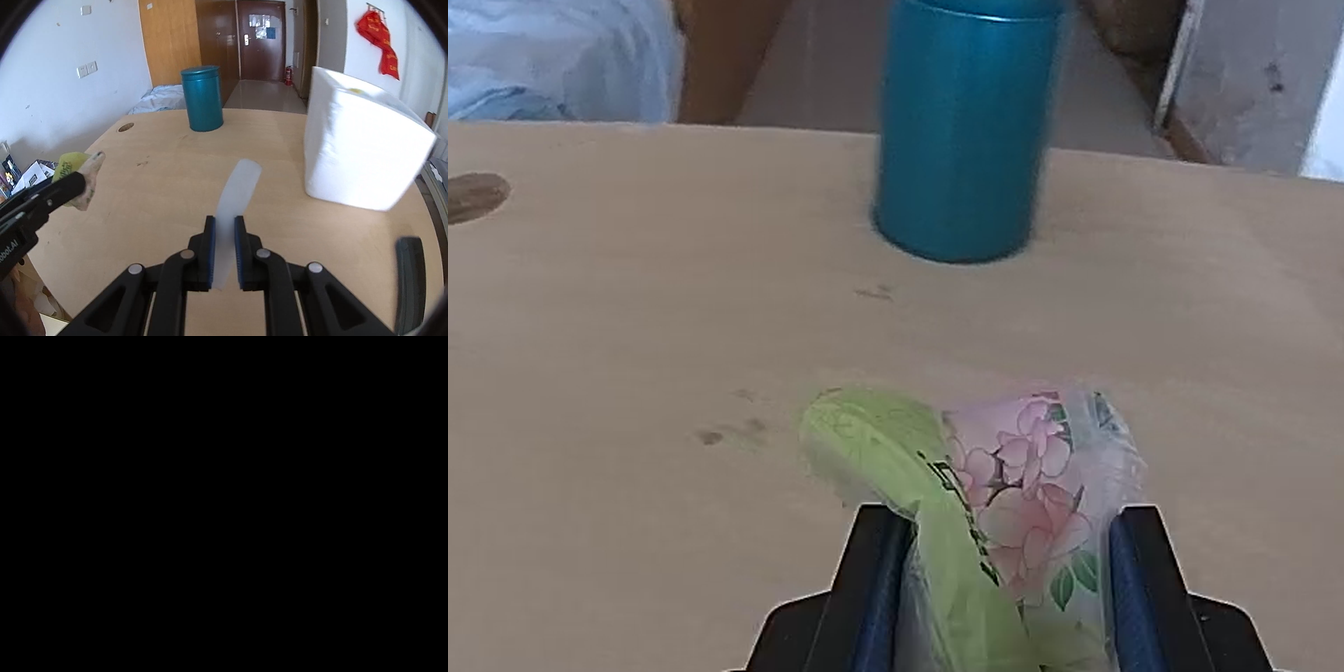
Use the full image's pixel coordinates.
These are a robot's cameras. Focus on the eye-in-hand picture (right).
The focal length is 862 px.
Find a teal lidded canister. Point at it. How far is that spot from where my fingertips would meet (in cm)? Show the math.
Where the fingertips would meet: pixel (1003, 533), depth ≈ 13.1 cm
Teal lidded canister: pixel (972, 97), depth ≈ 36.9 cm
Forward = object depth − fingertip depth = 36.9 − 13.1 = 23.8 cm
Right of the fingertips ≈ -1.4 cm
Down from the fingertips ≈ -12.7 cm
Total distance = √(forward² + right² + down²) = √(23.8² + (-1.4)² + (-12.7)²) = 27.0 cm
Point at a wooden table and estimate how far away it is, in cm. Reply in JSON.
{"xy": [553, 400], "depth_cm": 29.5}
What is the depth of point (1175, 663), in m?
0.083
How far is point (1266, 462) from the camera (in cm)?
32.7
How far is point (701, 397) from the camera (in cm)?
31.1
